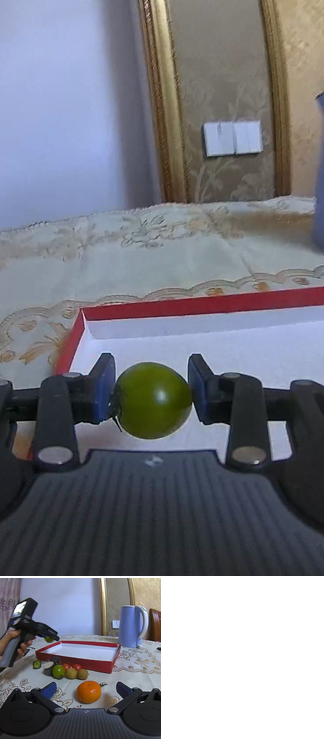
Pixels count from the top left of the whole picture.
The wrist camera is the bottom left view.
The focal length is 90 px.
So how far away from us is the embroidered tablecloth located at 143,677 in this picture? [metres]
0.212 m

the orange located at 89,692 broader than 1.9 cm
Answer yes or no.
yes

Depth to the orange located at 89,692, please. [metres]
0.146 m

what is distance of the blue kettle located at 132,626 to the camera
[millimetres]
416 mm

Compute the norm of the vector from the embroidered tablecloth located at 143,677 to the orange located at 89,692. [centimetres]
16.3 cm

